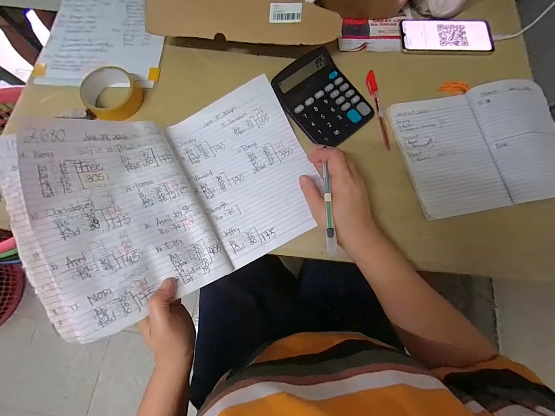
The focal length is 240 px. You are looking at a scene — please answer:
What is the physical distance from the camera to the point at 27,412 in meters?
0.86

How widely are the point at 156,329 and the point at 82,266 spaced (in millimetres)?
107

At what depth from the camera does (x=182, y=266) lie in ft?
1.03

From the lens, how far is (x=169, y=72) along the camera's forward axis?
1.406ft

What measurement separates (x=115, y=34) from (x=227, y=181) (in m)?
0.37

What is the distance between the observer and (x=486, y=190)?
0.36 meters

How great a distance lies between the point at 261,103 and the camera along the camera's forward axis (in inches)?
14.95

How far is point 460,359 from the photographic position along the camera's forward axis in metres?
0.28

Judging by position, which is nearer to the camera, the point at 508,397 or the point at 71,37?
the point at 508,397

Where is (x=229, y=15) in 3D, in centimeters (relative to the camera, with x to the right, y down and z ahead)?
(-7.6, -30.6, 38.7)

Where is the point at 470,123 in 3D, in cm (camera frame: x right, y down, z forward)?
(31.2, -13.7, 39.3)

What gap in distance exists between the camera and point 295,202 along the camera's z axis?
0.36m

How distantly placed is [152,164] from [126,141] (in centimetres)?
4.5

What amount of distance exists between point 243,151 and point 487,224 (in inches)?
16.68

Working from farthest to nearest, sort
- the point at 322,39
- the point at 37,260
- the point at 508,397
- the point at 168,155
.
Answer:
1. the point at 322,39
2. the point at 168,155
3. the point at 37,260
4. the point at 508,397

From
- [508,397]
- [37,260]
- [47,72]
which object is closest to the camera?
[508,397]

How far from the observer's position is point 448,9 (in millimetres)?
441

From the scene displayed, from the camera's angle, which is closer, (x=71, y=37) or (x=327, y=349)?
(x=327, y=349)

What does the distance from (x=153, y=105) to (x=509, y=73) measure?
0.63 metres

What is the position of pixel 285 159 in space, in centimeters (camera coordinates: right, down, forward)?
(1.3, -7.7, 38.5)

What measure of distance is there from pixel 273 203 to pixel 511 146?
0.36m

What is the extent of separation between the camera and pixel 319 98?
0.39 m
